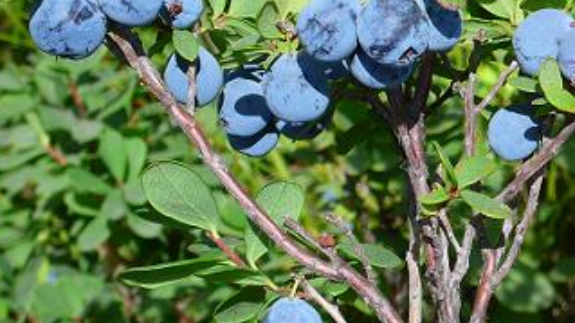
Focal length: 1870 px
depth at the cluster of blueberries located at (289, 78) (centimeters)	25.6
